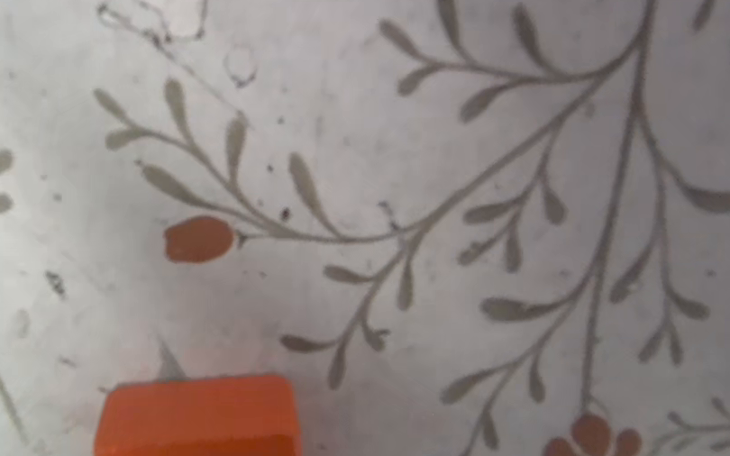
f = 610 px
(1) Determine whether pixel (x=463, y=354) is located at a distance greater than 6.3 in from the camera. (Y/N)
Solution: N.
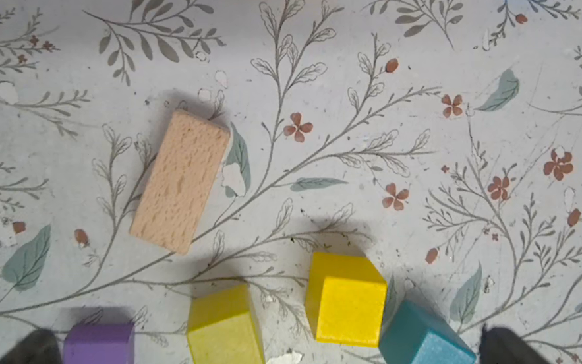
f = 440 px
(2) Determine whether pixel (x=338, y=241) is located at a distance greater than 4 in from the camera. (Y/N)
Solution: Y.
